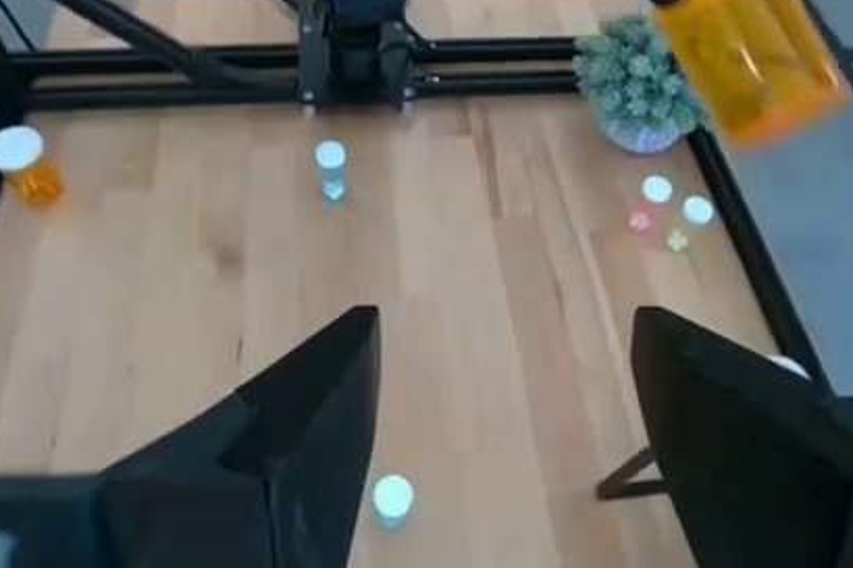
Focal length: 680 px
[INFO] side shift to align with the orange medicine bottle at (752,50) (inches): right 4
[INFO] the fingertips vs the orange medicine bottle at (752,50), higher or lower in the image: lower
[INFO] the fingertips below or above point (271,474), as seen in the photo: above
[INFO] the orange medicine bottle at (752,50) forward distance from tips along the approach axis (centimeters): 12
